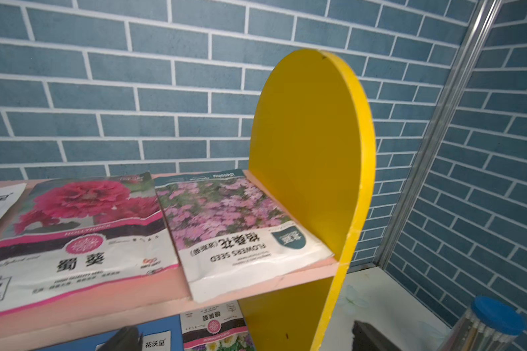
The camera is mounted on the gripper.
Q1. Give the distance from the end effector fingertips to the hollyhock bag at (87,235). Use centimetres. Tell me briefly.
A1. The straight-line distance between the gripper tips and the hollyhock bag at (87,235) is 14.7 cm.

